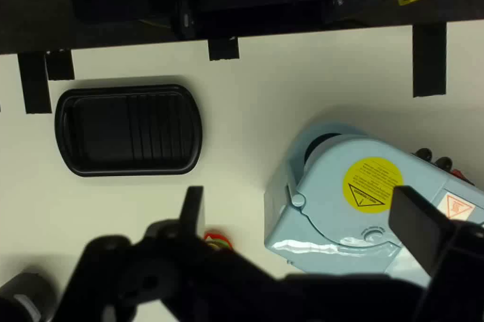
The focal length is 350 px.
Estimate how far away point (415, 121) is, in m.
0.570
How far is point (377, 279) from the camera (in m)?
0.097
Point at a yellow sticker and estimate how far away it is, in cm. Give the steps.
Location: (372, 177)
Opposite edges: (357, 209), (385, 159)
Size in the image = sqrt((385 - 357)**2 + (209 - 159)**2) = 57 px
Actual size ~ 6.5 cm
Distance = focal length * actual size / size in the image = 350 * 6.5 / 57 = 39.9 cm
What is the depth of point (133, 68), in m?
0.600
